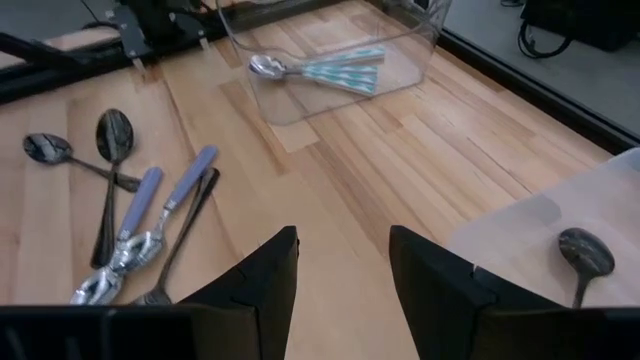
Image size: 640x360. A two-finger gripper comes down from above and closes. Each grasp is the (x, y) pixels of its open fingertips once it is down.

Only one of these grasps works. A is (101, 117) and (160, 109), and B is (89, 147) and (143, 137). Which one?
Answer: B

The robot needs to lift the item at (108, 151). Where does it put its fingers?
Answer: [[92, 145], [142, 134]]

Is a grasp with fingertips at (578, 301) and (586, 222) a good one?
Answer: No

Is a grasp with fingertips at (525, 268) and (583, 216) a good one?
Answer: No

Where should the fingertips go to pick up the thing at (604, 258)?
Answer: [[547, 265], [627, 266]]

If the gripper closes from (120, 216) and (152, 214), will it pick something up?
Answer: Yes

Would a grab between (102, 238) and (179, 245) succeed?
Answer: Yes

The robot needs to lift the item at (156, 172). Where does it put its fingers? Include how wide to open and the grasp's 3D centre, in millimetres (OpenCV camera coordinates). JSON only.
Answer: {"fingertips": [[108, 227], [177, 249]], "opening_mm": 82, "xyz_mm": [-168, 54, 308]}

